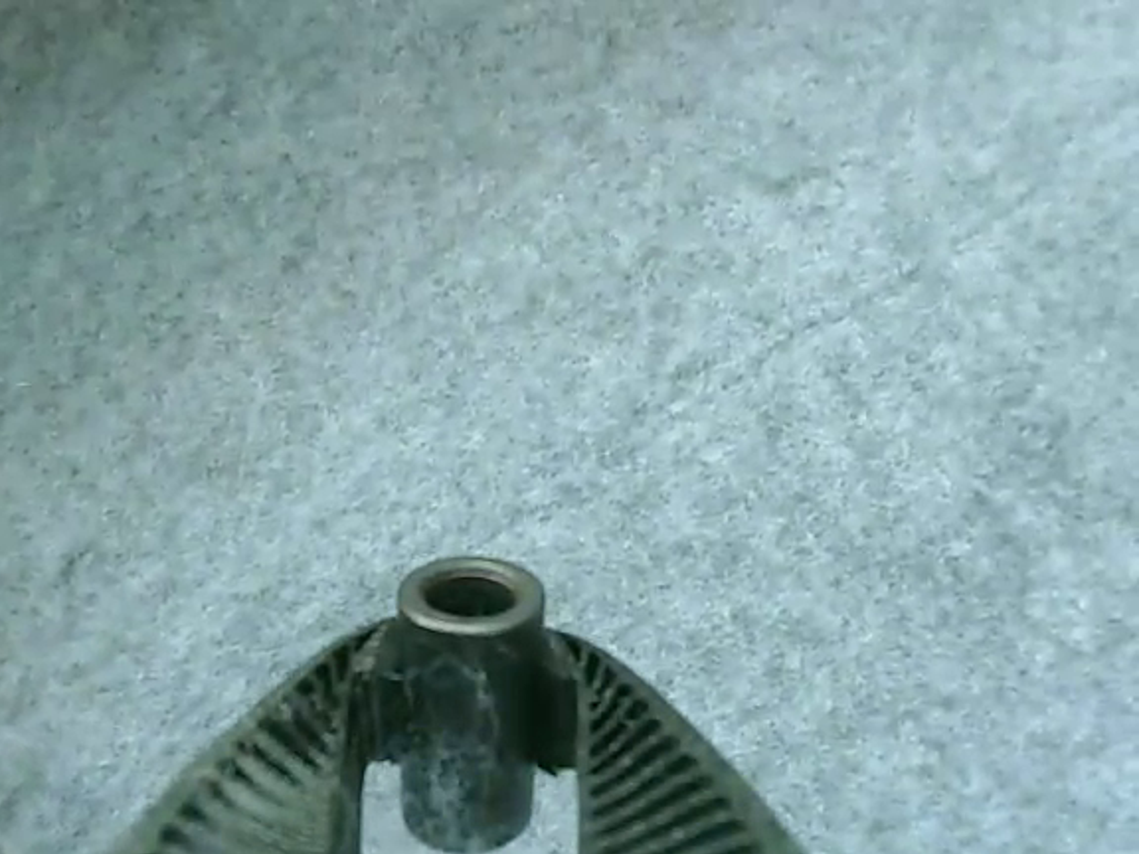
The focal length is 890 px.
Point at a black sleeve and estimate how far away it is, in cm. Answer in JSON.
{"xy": [463, 742], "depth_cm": 11.1}
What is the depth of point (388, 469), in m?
0.222
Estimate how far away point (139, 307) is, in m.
0.250
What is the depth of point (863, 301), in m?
0.217
